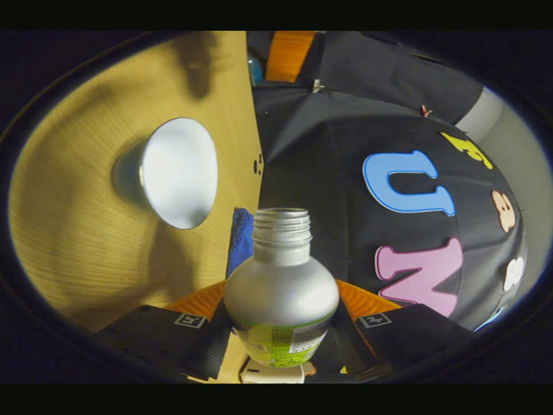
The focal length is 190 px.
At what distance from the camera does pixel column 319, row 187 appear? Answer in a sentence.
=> In camera coordinates, pixel column 319, row 187 has a depth of 61.5 cm.
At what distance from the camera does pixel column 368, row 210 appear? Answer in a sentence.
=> In camera coordinates, pixel column 368, row 210 has a depth of 48.9 cm.
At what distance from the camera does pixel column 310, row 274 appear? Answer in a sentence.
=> In camera coordinates, pixel column 310, row 274 has a depth of 9.3 cm.
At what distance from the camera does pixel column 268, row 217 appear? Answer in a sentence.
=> In camera coordinates, pixel column 268, row 217 has a depth of 9.4 cm.
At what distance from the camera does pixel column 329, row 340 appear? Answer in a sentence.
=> In camera coordinates, pixel column 329, row 340 has a depth of 31.9 cm.
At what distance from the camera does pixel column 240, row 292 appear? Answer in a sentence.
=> In camera coordinates, pixel column 240, row 292 has a depth of 8.8 cm.
